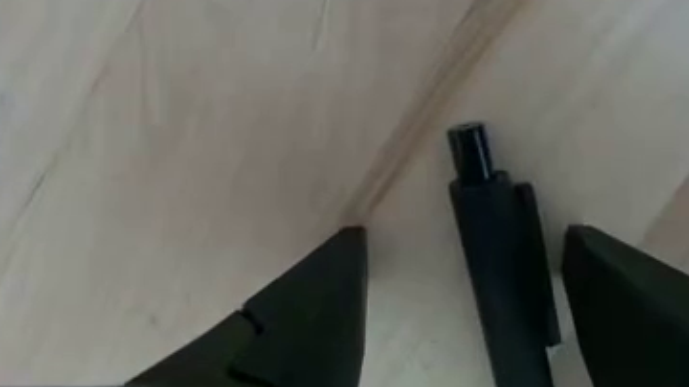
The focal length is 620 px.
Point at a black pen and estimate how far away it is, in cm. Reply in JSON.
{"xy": [510, 295], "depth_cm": 9.2}
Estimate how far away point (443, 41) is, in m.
0.088
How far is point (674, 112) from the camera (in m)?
0.089
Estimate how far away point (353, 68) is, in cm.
8.9
